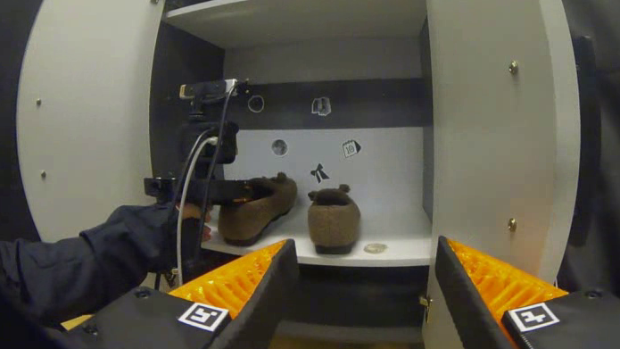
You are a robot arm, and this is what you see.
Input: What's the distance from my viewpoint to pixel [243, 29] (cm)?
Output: I'd say 51.5 cm.
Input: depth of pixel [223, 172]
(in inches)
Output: The depth is 28.6 in.
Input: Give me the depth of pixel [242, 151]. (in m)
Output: Looks like 0.705 m.
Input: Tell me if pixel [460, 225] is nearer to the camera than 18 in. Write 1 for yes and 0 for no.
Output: 1
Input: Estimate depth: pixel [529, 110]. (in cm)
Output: 10.0 cm.
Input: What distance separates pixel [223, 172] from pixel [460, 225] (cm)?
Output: It's about 62.2 cm.
